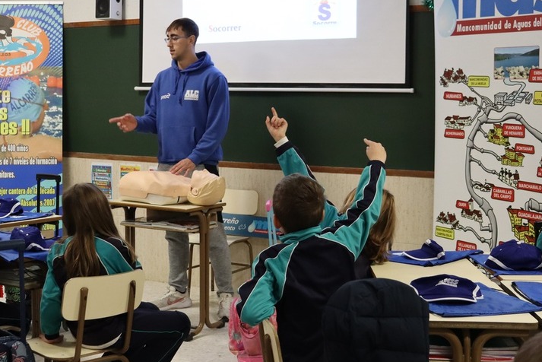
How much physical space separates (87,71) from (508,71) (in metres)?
3.48

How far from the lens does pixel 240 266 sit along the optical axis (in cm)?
574

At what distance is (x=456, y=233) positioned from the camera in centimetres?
479

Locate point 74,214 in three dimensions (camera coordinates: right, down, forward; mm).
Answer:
(-787, 133, 3077)

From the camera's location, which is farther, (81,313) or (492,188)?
(492,188)

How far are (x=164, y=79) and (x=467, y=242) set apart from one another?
7.49ft

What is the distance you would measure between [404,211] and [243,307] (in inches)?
114

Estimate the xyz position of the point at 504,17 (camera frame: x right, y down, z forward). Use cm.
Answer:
(134, -94, 449)

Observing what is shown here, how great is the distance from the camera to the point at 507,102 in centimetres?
452

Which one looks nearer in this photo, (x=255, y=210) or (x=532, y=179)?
(x=532, y=179)

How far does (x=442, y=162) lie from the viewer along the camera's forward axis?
481 cm

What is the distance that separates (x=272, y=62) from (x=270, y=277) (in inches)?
125

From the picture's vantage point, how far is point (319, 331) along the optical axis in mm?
2595

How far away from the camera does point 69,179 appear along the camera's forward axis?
657 centimetres

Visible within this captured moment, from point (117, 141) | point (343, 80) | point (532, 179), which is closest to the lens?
point (532, 179)

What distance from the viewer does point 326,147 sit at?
5.41 m

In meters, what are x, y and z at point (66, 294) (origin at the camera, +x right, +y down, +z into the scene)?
(-0.77, 0.43, 2.89)

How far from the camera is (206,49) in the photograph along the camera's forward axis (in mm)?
5740

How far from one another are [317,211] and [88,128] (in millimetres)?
4223

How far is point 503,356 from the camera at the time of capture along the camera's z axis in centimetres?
254

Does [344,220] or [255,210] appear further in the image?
[255,210]

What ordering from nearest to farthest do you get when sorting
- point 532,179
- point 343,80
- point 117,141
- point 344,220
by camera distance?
point 344,220 < point 532,179 < point 343,80 < point 117,141

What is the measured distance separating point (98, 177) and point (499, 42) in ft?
11.3
